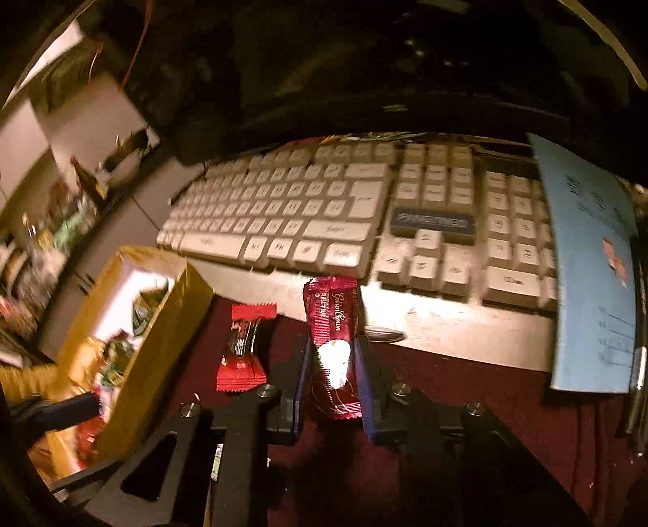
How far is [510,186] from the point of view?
0.126m

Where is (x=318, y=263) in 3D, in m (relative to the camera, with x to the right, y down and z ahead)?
(-0.007, -0.009, 0.158)

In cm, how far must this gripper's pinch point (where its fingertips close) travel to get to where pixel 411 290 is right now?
5.7

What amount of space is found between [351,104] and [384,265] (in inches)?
5.79

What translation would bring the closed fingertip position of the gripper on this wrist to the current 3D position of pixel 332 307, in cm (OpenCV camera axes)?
(0.0, -2.1, 0.4)

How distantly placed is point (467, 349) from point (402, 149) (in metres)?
0.154

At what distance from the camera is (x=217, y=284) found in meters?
0.207

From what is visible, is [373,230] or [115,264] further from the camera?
[115,264]

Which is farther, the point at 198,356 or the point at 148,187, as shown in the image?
the point at 148,187

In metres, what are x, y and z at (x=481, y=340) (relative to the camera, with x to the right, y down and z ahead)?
(0.082, 0.034, 0.114)

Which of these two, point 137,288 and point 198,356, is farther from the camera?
point 137,288

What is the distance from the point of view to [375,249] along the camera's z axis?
0.161 meters

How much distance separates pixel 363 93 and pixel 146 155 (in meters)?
1.181

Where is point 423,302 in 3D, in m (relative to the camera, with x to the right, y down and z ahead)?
(0.054, 0.014, 0.136)

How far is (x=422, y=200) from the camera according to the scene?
0.152 metres

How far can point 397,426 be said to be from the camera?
61mm

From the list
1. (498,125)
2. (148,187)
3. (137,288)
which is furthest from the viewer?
(148,187)

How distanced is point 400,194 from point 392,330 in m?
0.088

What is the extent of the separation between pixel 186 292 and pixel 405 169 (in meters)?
0.189

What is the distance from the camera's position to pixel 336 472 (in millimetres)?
99

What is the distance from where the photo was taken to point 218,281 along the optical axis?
20.7cm

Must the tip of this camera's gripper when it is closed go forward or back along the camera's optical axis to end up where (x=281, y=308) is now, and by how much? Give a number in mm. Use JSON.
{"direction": "forward", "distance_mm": 42}

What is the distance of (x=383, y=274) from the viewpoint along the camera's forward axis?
0.453 feet

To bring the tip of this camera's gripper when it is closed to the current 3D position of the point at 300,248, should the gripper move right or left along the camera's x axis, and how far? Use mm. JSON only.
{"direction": "left", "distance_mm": 21}

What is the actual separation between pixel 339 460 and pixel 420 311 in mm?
93

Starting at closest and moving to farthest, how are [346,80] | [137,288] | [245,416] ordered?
[245,416] < [346,80] < [137,288]

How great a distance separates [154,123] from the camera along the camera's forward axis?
255 mm
